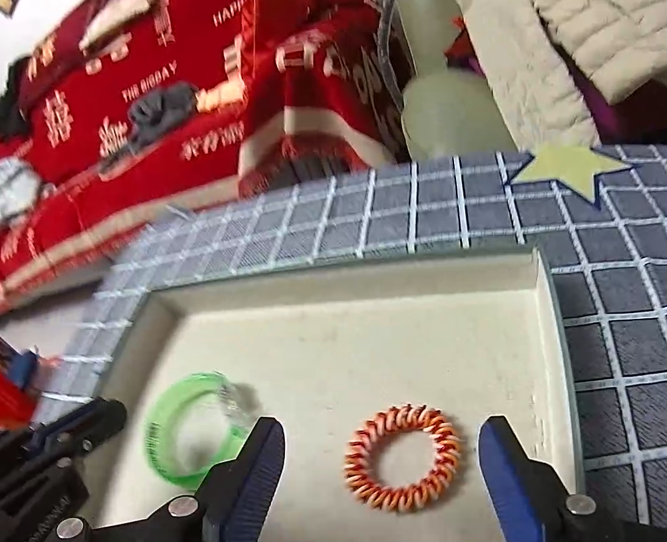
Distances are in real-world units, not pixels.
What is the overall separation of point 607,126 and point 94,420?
0.615m

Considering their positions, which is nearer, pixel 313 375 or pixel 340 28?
pixel 313 375

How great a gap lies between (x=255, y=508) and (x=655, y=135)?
2.100 feet

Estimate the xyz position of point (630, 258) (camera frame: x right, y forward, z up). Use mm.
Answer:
(194, 220, 15)

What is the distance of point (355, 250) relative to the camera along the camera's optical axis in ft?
1.032

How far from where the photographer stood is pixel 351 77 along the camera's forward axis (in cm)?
81.4

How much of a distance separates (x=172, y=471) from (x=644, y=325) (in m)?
0.293

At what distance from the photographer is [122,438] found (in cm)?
25.0

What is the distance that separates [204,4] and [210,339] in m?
1.512

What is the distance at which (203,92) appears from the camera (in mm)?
1337

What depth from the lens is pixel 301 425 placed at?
8.43 inches

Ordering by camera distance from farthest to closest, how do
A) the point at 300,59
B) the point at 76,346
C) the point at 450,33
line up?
1. the point at 450,33
2. the point at 300,59
3. the point at 76,346

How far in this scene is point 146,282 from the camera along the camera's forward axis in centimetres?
39.8

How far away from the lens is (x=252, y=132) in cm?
86.3

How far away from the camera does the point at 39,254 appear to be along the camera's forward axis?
52.44 inches

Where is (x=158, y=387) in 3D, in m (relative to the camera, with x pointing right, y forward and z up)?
(-0.133, 0.277, -0.082)

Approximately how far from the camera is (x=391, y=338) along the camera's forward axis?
239 mm

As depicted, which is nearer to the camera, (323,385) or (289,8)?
(323,385)

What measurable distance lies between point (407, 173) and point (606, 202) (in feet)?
0.587

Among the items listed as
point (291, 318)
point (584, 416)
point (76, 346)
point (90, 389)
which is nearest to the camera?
point (584, 416)

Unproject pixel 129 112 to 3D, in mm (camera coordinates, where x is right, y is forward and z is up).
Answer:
(-740, 1271, 584)

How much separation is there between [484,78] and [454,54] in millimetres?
177

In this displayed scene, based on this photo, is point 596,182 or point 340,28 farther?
point 340,28
